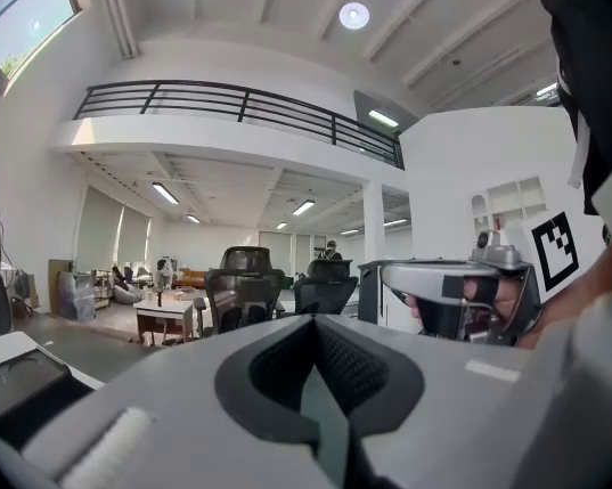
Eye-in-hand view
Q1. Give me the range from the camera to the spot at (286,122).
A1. Close to 2.31 m.

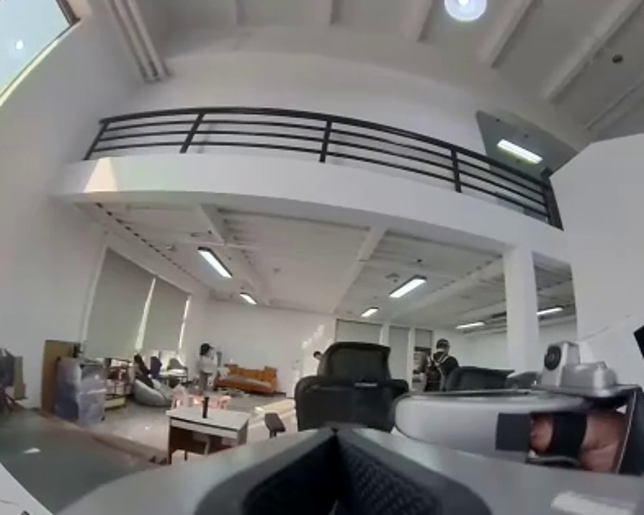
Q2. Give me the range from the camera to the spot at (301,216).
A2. Close to 2.68 m.

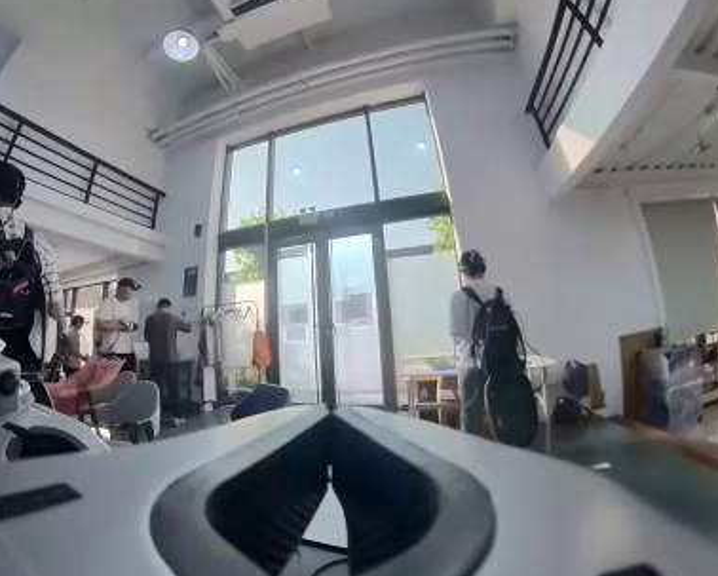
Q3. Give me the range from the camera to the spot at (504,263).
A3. Close to 3.02 m.

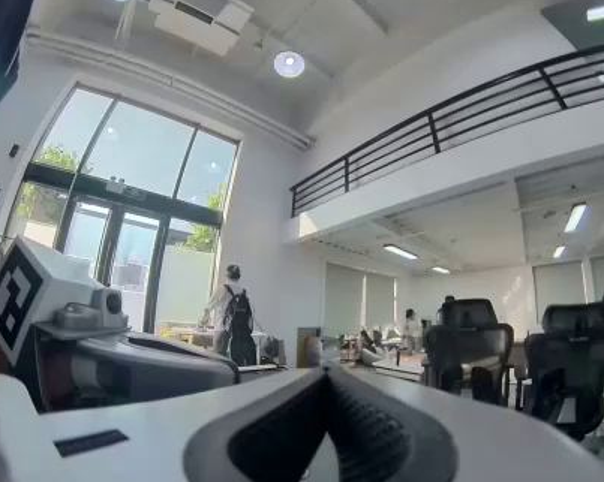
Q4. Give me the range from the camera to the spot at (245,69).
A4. Close to 4.28 m.

